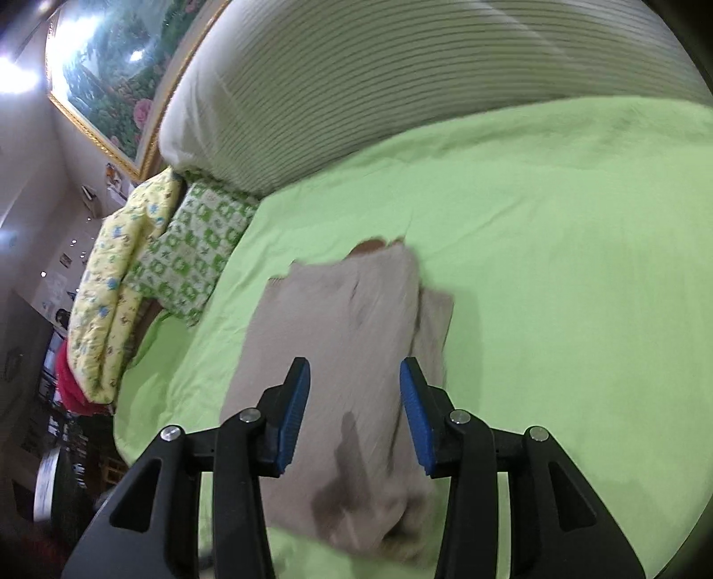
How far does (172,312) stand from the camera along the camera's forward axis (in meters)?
0.541

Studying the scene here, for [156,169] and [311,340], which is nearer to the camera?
[311,340]

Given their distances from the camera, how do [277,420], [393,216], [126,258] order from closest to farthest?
[277,420] < [393,216] < [126,258]

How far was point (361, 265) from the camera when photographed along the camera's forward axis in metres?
0.251

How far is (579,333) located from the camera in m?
0.149

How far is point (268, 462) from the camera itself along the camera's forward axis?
0.065m

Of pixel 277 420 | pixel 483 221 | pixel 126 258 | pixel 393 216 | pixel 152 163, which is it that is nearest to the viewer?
pixel 277 420

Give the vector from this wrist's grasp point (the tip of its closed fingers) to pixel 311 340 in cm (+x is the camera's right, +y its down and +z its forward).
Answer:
(-3.9, 0.1, 11.0)

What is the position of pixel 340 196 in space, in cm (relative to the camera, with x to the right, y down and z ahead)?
(-2.0, -14.4, 37.3)

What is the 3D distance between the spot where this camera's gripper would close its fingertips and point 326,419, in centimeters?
7.9

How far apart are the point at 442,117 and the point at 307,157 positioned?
226 millimetres

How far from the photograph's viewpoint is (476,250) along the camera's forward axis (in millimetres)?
228

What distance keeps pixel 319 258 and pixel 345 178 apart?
134 mm

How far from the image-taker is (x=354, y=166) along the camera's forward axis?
0.376 meters

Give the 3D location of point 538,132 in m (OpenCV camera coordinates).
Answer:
(0.204, -0.183, 0.213)

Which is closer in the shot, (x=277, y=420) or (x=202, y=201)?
(x=277, y=420)

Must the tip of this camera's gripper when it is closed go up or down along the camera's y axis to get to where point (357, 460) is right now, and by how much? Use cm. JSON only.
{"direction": "down", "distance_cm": 6.8}

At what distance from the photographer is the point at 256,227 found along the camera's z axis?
0.506m

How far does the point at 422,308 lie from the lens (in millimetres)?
216

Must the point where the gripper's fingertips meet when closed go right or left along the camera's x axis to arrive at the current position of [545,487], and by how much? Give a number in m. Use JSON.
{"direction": "right", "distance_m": 0.049}

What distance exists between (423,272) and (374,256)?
48 mm

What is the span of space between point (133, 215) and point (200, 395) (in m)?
0.438

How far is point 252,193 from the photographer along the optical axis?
0.531 metres

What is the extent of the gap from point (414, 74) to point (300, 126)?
0.189 metres

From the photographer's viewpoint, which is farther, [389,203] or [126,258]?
[126,258]

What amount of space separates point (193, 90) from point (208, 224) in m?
0.298

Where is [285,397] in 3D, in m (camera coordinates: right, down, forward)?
(-0.025, 0.036, 0.092)
